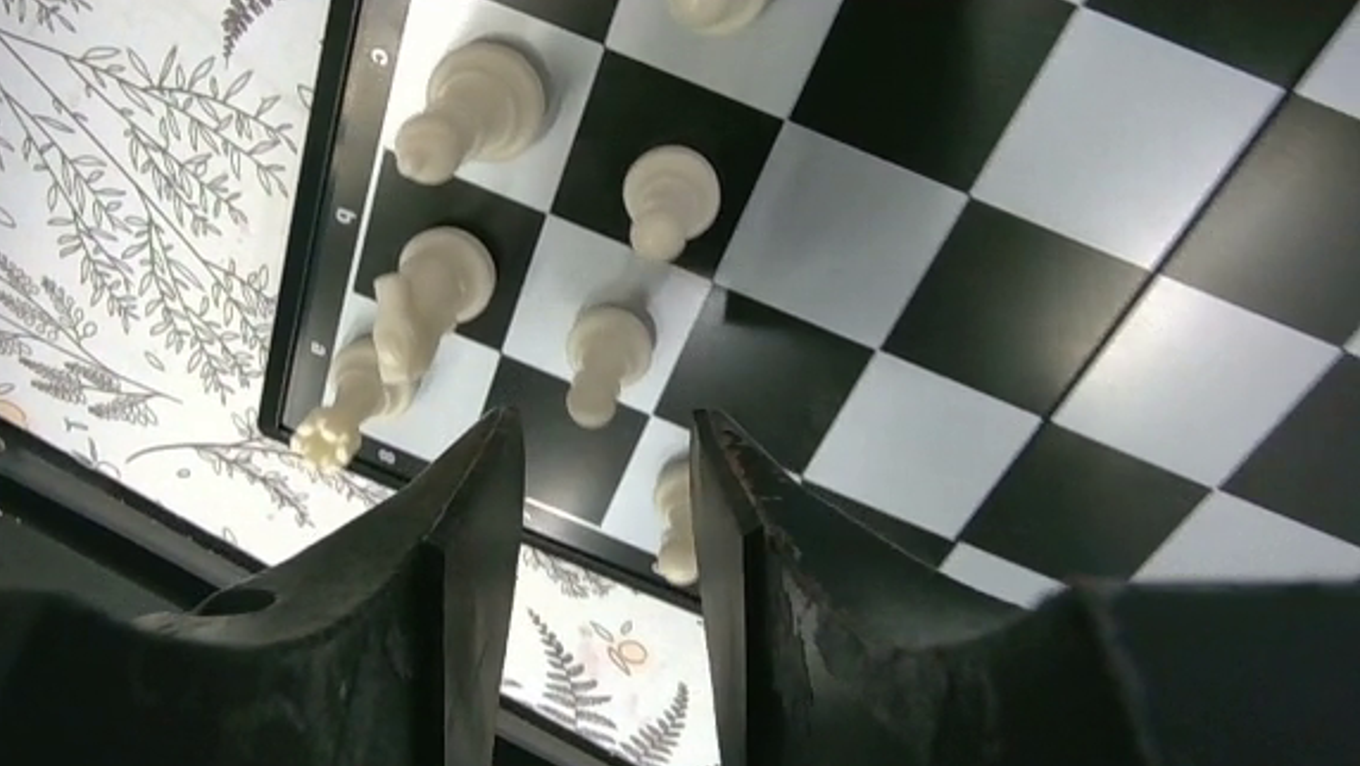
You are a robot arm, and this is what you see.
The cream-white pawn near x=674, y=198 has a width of 1.5 cm.
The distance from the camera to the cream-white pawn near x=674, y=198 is 14.7 cm.
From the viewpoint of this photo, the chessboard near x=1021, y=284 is 15.3 cm away.
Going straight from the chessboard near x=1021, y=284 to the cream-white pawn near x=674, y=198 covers 6.0 cm.
